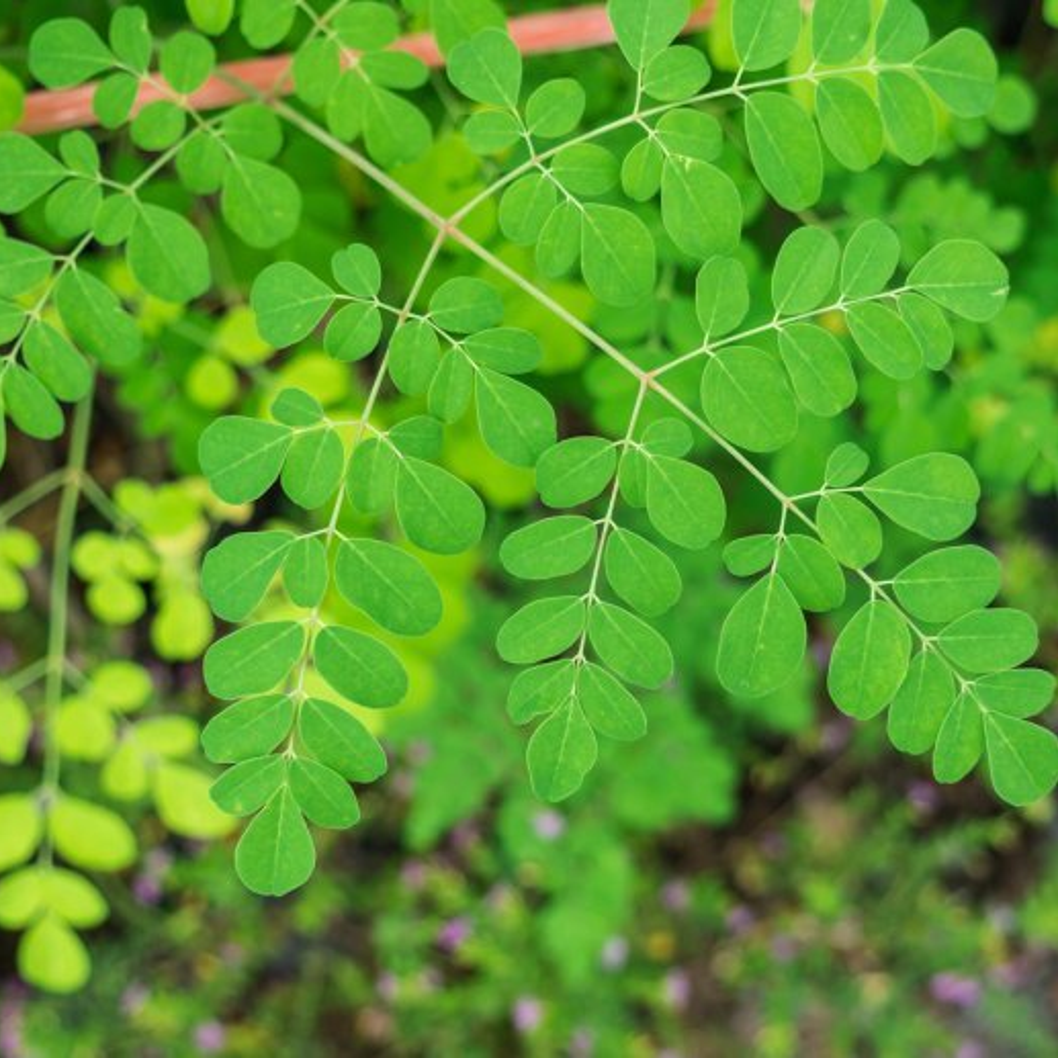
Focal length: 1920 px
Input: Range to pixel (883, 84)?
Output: around 27.5cm
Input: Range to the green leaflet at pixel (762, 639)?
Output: around 26.2cm
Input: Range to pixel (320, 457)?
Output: around 26.5cm
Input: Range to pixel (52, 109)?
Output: around 29.5cm
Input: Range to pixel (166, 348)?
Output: around 34.8cm
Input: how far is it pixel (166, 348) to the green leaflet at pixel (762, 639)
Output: around 14.2cm
